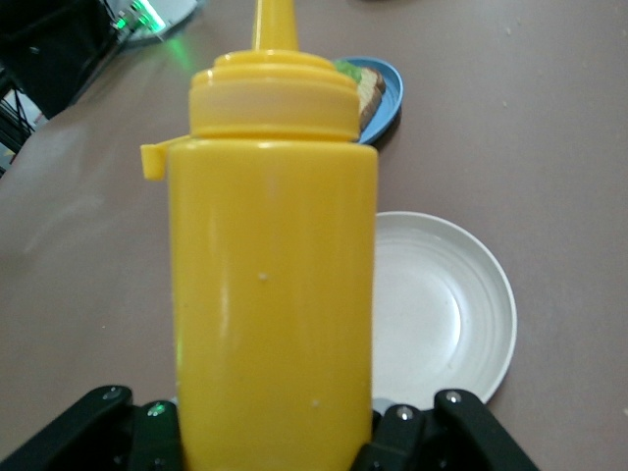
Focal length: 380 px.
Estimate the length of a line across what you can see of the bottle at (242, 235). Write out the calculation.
Physical size ≈ 4.2 cm
Edges: (171, 235), (374, 235)
Apparent size = 374 - 171 = 203 px
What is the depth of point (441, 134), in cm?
43.1
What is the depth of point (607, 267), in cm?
29.4
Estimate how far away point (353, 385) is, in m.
0.081
